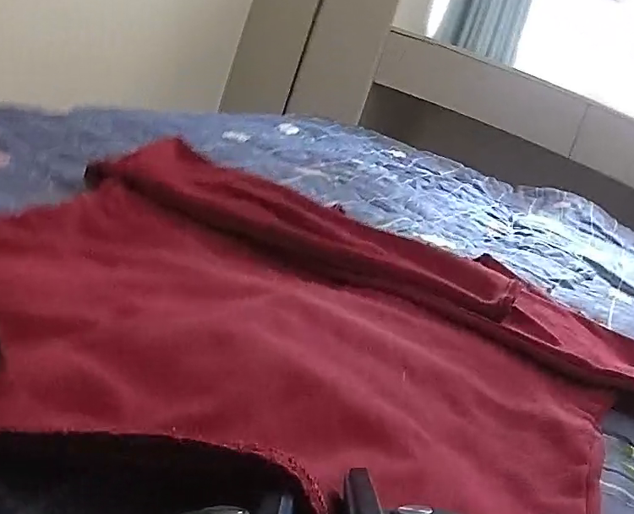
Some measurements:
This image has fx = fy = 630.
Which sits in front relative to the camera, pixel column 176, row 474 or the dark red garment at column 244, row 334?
pixel column 176, row 474
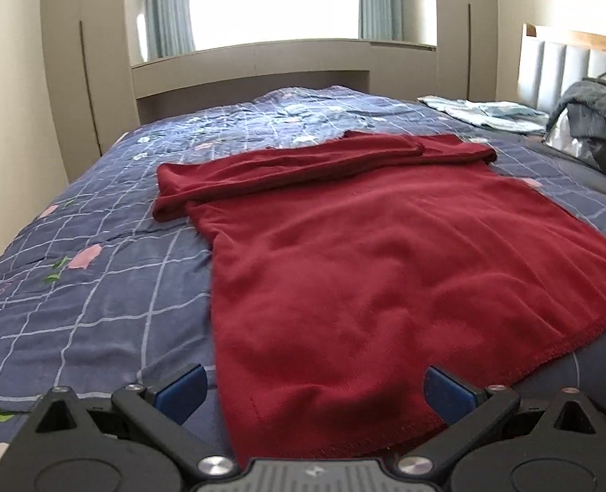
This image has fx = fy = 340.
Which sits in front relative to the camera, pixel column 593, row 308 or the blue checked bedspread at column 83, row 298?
pixel column 593, row 308
